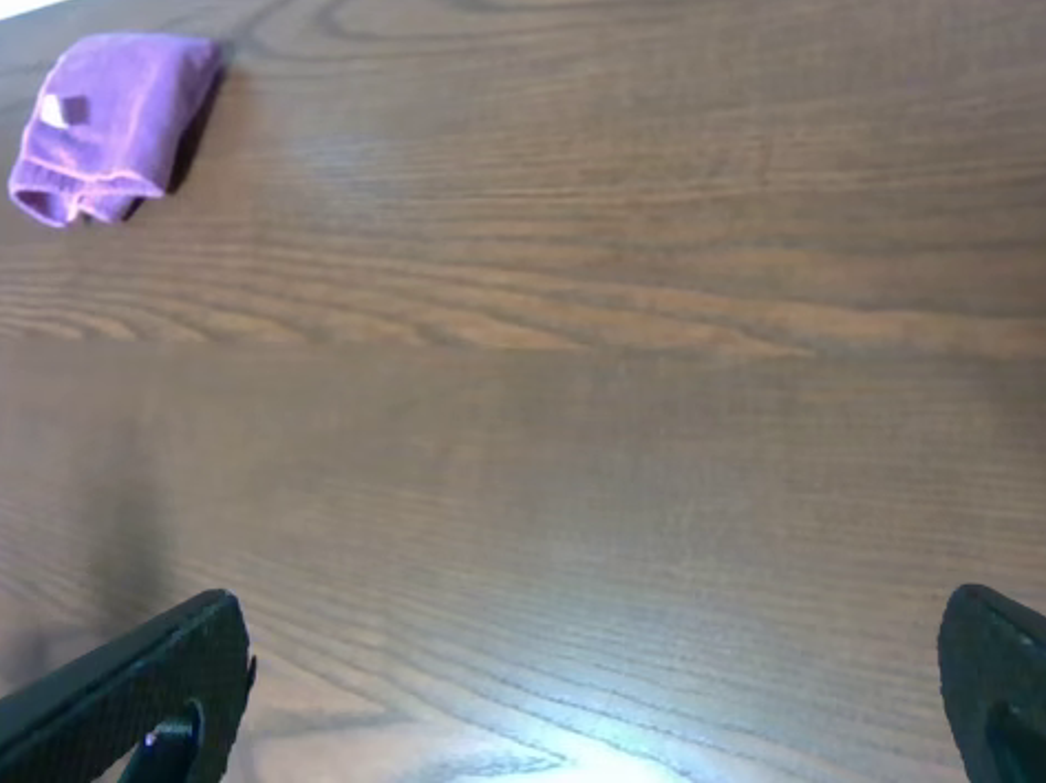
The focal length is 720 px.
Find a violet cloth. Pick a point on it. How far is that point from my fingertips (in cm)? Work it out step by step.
Where the fingertips would meet: at (581, 645), depth ≈ 9.5 cm
Violet cloth: at (131, 80), depth ≈ 50.4 cm
Ahead = object depth - fingertip depth = 50.4 - 9.5 = 40.9 cm
Right of the fingertips ≈ -32.1 cm
Down from the fingertips ≈ -25.0 cm
Total distance = √(ahead² + right² + down²) = √(40.9² + (-32.1)² + (-25.0)²) = 57.7 cm
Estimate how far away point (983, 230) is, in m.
0.29
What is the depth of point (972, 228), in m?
0.29
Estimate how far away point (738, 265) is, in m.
0.33
